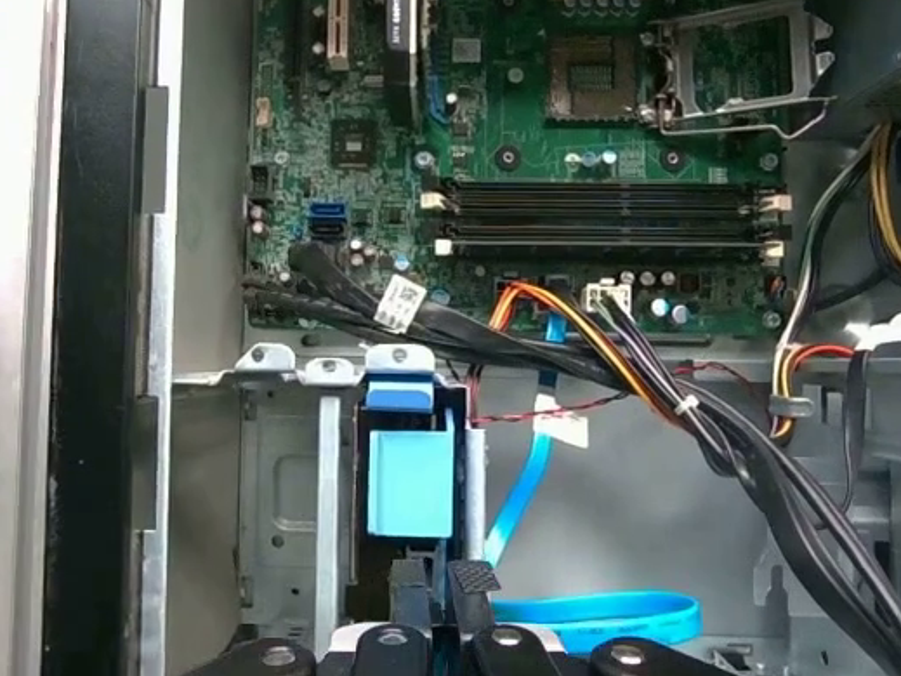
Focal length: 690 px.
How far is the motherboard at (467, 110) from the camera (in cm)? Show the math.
Physical span ≈ 24.6 cm
Opposite edges: (253, 103), (803, 123)
Span in pixels = √((803 − 253)² + (123 − 103)²) = 550 px
Distance = focal length × physical span / span in pixels = 690 × 24.6 / 550 = 30.9 cm
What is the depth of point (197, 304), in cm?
26.3
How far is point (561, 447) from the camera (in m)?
0.332
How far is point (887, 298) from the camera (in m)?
0.318
